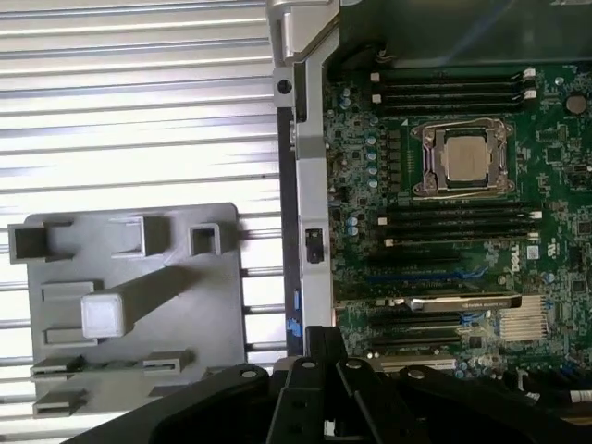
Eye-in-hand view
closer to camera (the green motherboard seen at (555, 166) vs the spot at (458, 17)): the spot at (458, 17)
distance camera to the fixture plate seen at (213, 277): 37 centimeters
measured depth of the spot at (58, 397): 36 centimeters
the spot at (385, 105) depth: 35 centimeters
